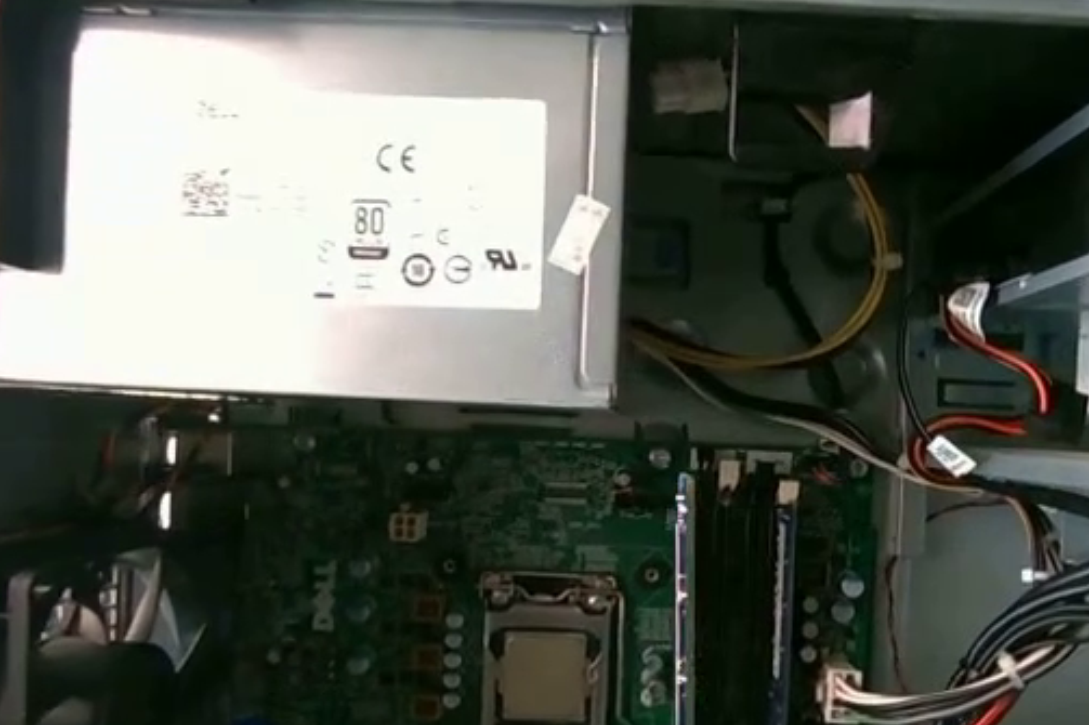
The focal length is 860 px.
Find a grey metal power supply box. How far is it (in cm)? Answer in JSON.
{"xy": [347, 200], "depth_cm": 17.4}
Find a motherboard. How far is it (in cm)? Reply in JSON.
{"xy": [453, 617], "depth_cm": 30.9}
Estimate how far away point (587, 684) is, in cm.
31.2
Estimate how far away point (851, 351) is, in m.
0.33
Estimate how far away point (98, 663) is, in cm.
21.0
